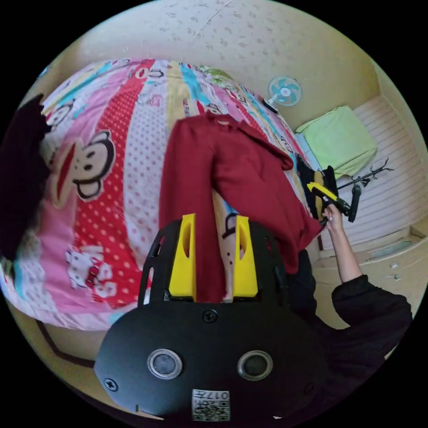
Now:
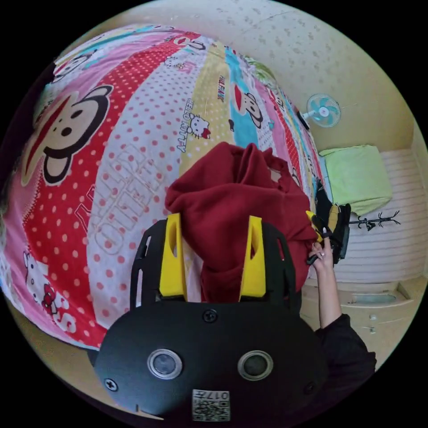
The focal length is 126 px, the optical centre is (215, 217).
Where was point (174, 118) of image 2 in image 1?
[160, 144]
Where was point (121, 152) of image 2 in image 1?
[135, 172]
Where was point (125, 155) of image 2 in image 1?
[138, 173]
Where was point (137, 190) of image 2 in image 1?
[151, 191]
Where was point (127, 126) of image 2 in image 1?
[133, 156]
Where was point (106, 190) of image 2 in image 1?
[132, 194]
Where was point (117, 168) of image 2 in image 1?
[135, 181]
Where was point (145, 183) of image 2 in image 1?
[155, 187]
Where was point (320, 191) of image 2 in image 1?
[300, 165]
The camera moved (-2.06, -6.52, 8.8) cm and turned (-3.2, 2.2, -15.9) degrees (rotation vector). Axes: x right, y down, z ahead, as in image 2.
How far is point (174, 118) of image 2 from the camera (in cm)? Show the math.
In image 1: (160, 144)
Lens distortion: too large to triangulate
Depth ≈ 16.7 cm
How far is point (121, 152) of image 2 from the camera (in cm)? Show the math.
In image 1: (135, 172)
Lens distortion: too large to triangulate
Depth ≈ 12.2 cm
